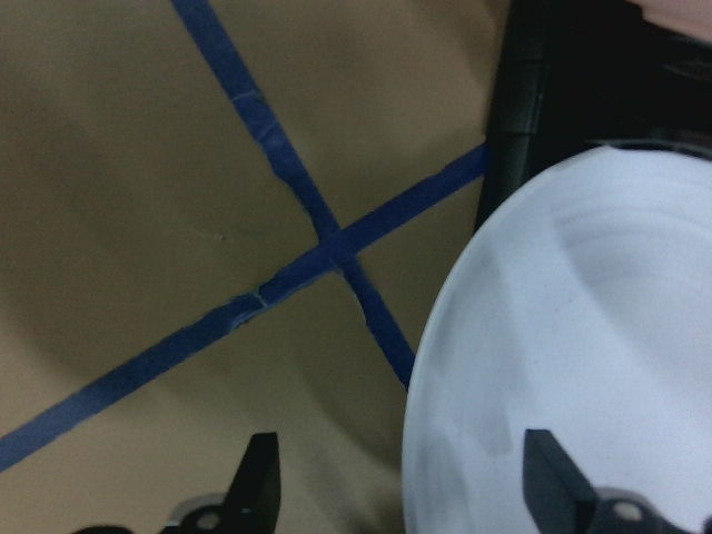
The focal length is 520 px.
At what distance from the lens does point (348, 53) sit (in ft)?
0.552

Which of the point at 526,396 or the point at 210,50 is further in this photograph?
the point at 526,396

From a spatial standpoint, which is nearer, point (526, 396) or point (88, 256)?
point (88, 256)

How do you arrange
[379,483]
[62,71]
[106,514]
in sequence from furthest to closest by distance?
1. [379,483]
2. [106,514]
3. [62,71]

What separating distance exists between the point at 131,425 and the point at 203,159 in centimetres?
9.2

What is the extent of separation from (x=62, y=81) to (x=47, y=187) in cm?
3.1

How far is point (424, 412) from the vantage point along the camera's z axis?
0.547ft

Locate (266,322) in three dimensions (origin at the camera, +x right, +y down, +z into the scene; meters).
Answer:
(-0.032, 0.018, 0.178)

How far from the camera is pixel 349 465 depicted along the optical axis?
19.5cm

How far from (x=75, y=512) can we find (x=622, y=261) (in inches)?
8.19

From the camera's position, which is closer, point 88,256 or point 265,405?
point 88,256

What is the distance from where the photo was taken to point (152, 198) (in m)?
0.162

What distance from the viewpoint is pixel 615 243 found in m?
0.181

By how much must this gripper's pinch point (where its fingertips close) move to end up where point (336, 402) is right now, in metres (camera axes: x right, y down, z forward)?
(-0.021, -0.009, 0.029)

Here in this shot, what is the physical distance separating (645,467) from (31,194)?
23.6 centimetres

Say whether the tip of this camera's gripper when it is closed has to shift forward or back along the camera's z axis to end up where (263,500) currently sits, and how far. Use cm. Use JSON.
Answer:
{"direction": "back", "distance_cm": 3.4}

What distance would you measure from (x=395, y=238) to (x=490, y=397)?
65mm

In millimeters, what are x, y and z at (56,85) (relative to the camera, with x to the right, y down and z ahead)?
(-89, -54, 150)

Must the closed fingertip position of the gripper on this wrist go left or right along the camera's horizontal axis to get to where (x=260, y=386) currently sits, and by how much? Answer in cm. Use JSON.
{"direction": "left", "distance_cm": 4.7}

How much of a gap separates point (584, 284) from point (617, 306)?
1.7 centimetres

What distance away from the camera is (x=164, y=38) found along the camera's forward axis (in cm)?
15.5

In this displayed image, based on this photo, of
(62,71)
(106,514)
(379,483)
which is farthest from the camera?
(379,483)

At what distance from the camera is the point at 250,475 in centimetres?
12.7

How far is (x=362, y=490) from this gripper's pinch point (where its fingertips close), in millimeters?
48

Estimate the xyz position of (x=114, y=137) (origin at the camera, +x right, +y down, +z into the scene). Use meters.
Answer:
(-0.074, -0.040, 0.157)

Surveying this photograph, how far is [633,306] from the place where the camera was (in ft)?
0.617

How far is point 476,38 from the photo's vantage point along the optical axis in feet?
0.581
